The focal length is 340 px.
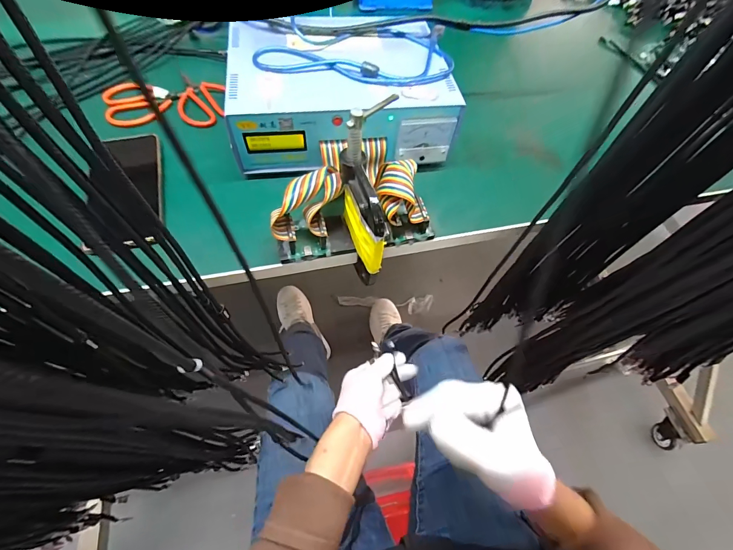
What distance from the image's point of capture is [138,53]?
0.525 m

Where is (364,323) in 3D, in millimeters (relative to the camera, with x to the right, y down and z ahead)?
(-7, 165, 1164)

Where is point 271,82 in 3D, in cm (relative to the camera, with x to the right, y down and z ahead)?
(-10.3, -20.9, 37.4)

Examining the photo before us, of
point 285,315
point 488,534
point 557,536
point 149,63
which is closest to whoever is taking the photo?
point 557,536

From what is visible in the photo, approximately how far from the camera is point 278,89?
0.369 metres

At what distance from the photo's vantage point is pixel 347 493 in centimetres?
33.3

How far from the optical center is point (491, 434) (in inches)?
10.47

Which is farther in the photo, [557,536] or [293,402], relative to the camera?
[293,402]

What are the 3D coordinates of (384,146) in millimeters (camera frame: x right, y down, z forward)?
(20, -150, 404)

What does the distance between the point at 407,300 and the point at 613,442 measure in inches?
30.88

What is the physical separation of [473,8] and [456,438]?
79.1 cm

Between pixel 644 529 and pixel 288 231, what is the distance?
142.9cm

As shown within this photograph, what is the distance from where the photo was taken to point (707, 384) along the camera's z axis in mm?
871

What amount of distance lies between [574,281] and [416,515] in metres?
0.410

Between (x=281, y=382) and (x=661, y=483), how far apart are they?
1.202 meters

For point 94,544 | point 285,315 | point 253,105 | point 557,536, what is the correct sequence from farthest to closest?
point 285,315, point 94,544, point 253,105, point 557,536

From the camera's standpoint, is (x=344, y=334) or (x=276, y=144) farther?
(x=344, y=334)

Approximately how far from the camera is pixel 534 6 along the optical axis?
0.778m

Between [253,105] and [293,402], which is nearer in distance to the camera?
[253,105]

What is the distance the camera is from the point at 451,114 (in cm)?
38.5

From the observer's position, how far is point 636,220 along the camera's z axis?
0.434 meters

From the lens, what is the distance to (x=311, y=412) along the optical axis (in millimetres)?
545

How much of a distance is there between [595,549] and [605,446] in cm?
105.0
